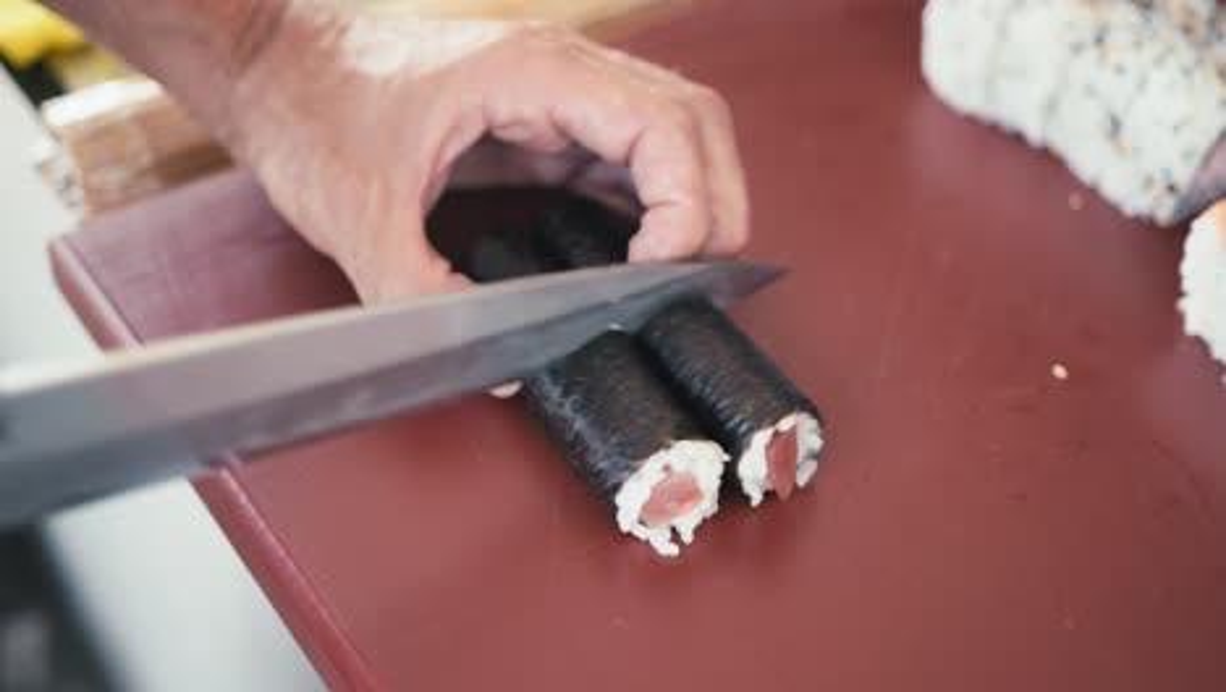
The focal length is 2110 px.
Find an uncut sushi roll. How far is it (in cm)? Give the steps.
Pixel: (616, 423)
Opposite edges: (483, 239), (695, 528)
Apparent size = sqrt((695 - 483)^2 + (528 - 239)^2) = 358 px
True size ≈ 8.5 cm
Depth = focal length * true size / apparent size = 2110 * 8.5 / 358 = 50.1 cm
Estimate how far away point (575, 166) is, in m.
0.576
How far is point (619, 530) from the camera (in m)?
0.509
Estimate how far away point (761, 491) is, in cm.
51.4
